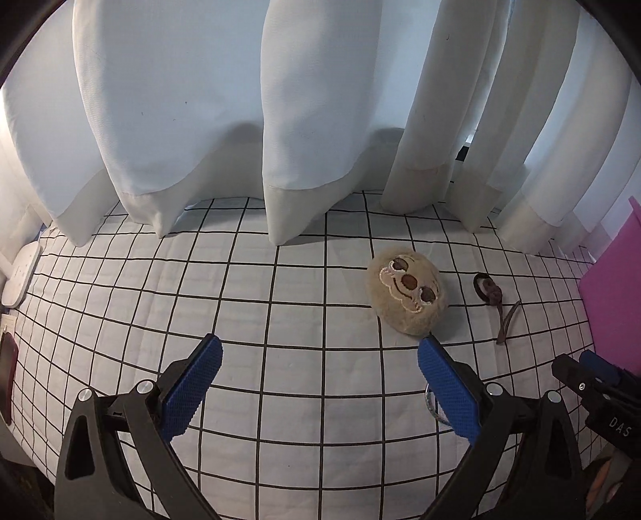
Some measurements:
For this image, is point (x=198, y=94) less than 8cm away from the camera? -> No.
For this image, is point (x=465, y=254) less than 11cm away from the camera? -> No.
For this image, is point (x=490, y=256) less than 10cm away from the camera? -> No.
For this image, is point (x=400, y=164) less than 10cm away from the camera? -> No.
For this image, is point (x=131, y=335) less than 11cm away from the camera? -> No.
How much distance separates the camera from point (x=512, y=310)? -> 21cm.
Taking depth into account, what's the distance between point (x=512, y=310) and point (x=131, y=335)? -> 40cm.
